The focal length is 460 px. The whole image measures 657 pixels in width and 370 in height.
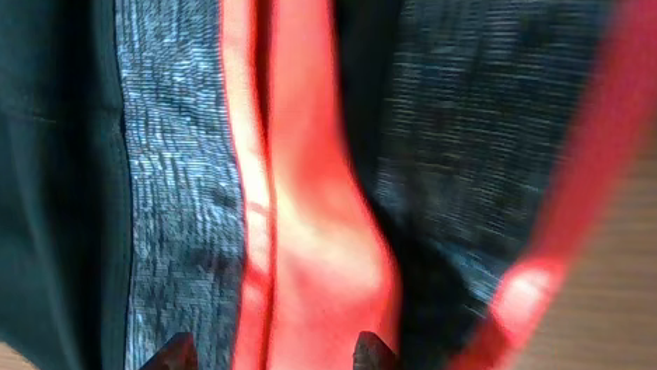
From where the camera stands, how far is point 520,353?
15.8cm

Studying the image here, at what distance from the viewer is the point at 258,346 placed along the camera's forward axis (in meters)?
0.13

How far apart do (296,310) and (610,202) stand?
0.310ft

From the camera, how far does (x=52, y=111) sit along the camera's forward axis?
14.3 centimetres

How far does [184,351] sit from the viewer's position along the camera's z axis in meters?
0.08

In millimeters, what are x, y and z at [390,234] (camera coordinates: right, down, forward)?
(16, 13, 122)

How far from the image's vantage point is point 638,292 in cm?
14.4

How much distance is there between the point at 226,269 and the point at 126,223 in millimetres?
40

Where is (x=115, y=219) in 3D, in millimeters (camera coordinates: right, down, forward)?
(-72, 12, 147)

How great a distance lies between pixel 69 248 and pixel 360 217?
0.10 meters

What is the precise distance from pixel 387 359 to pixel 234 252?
0.07m

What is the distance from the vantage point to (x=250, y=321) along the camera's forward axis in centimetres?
13.2

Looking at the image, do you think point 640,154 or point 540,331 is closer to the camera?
point 640,154

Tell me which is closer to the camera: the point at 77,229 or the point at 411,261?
the point at 411,261

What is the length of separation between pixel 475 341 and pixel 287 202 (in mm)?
64

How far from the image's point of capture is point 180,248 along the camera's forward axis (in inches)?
5.54

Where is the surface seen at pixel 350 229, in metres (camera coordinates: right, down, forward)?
(0.006, 0.012, 0.122)

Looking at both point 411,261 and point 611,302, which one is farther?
point 611,302

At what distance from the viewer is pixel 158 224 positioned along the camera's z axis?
5.60 inches

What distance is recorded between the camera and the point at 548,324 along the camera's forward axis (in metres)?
0.15
